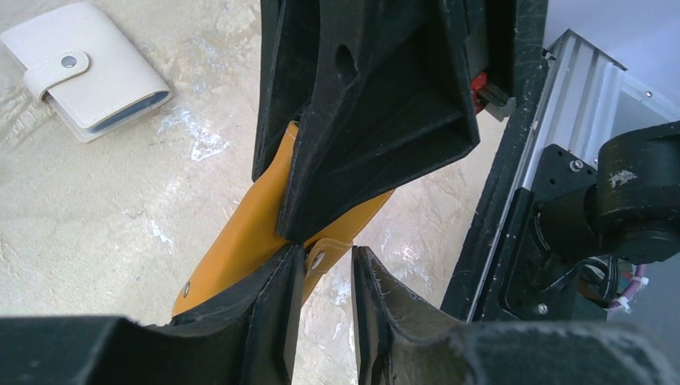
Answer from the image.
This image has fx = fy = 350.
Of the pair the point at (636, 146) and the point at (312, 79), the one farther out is the point at (636, 146).
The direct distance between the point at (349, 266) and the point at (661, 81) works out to 511 mm.
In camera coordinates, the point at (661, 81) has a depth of 469 mm.
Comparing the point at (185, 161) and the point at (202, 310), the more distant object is the point at (185, 161).
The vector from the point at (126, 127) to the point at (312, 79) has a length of 237 mm.
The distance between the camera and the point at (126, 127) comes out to 284 mm.
